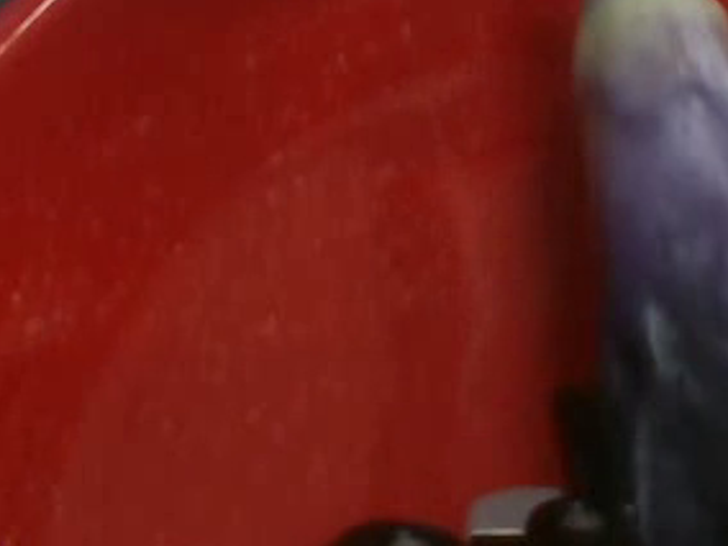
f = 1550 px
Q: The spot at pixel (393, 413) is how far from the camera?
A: 23.1 centimeters
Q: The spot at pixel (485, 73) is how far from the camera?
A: 23.6 centimeters
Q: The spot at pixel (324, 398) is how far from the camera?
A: 23.4 centimeters
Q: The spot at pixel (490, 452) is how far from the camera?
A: 22.5 centimeters
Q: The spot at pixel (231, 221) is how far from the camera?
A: 24.2 centimeters
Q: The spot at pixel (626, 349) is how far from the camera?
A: 18.3 centimeters
